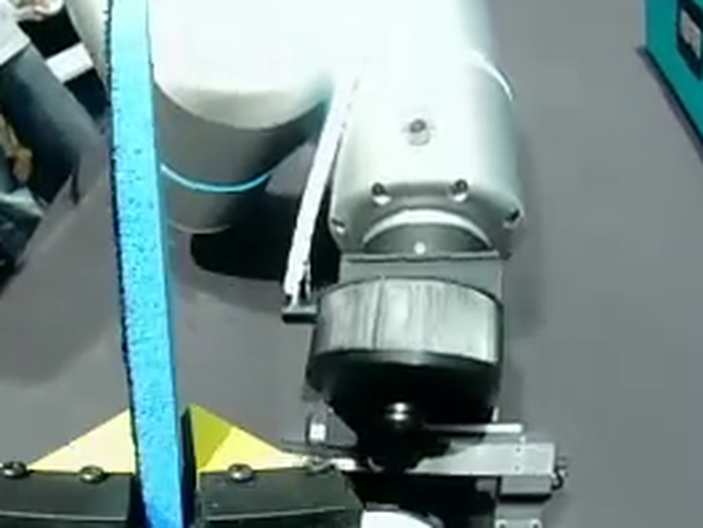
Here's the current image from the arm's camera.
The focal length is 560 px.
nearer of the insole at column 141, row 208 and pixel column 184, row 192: The insole at column 141, row 208.
